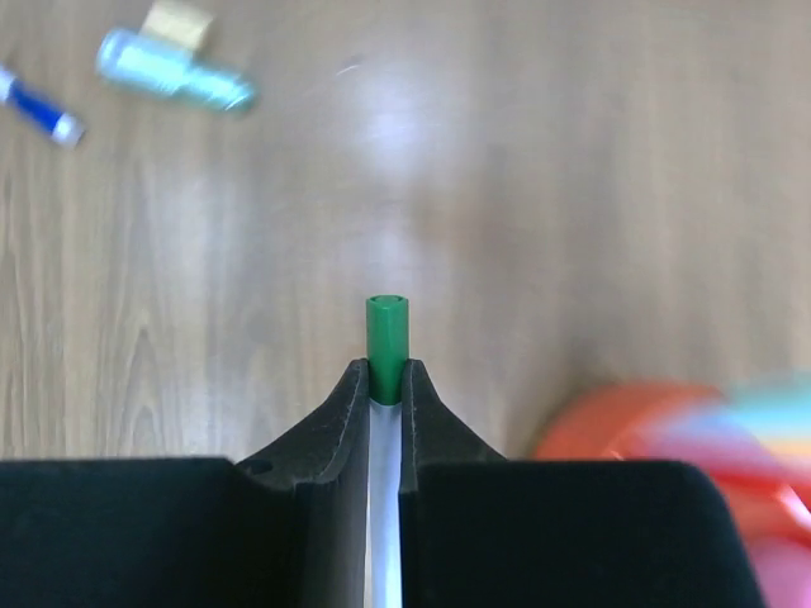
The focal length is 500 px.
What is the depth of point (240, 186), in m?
0.29
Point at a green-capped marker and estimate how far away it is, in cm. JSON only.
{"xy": [387, 310], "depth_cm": 13.4}
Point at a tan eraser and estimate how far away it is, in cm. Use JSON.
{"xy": [181, 24], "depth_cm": 28.1}
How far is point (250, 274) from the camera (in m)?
0.29
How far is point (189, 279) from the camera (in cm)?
29.1
